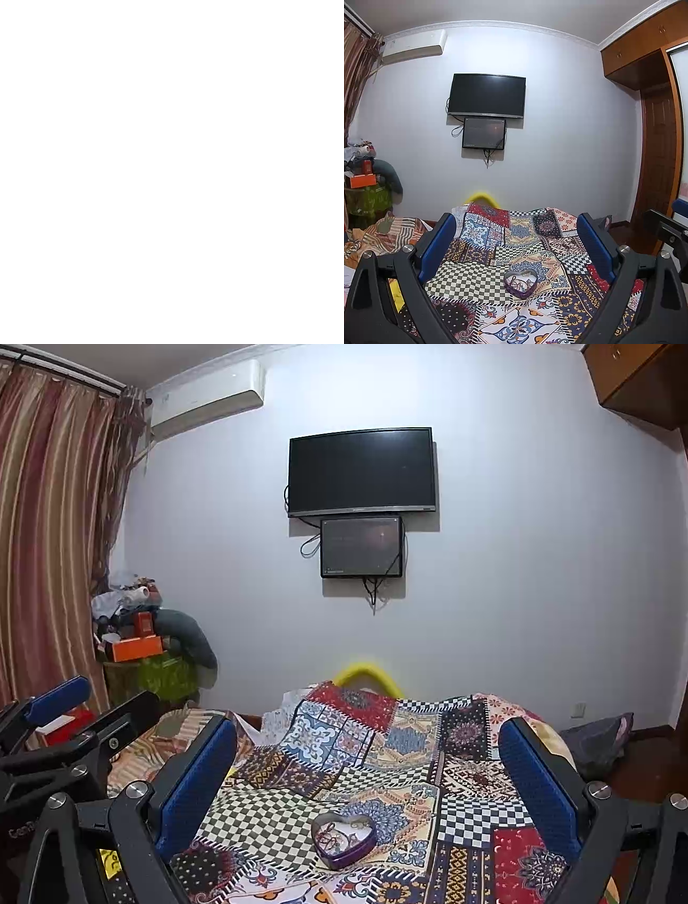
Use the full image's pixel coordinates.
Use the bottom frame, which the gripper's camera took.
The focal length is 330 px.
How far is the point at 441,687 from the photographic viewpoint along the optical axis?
1581mm

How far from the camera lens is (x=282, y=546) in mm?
1662

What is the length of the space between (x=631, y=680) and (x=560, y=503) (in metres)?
1.09

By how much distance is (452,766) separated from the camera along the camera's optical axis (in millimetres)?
619

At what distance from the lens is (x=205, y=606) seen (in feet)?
5.94

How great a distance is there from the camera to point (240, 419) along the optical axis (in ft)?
5.28

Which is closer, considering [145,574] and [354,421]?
[354,421]

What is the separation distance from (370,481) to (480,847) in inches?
58.14

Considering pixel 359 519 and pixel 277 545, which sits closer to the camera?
pixel 359 519

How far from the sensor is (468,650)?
152.6 cm

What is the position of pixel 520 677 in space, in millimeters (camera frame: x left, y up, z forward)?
(-901, -274, 1479)

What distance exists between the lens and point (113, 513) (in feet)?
5.74

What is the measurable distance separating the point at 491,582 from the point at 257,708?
145.0 cm

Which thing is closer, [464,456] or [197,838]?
[197,838]

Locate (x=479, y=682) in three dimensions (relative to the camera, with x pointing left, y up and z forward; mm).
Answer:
(-681, -293, 1534)

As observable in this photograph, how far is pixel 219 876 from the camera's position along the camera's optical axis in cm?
33.6

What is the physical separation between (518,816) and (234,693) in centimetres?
173.1

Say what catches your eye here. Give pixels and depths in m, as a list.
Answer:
- cluttered stand (137, 641): 1.408 m
